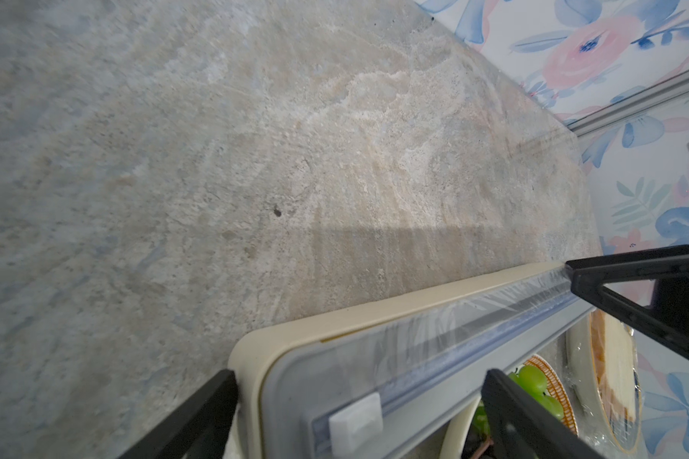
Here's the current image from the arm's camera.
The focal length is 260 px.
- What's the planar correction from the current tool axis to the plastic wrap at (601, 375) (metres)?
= right: 0.289, then down: 0.195
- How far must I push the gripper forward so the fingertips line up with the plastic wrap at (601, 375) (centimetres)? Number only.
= 14.1
